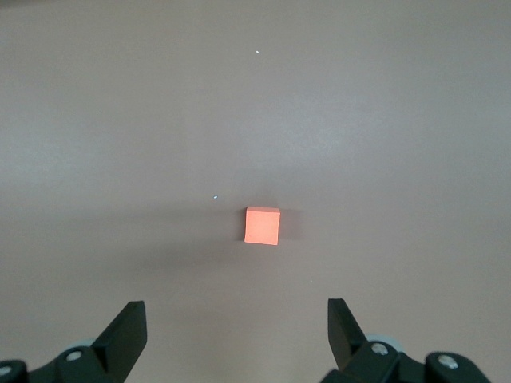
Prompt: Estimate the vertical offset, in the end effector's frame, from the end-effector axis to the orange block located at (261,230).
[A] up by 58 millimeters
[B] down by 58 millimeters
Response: B

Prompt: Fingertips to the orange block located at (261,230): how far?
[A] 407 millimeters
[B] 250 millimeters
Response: A

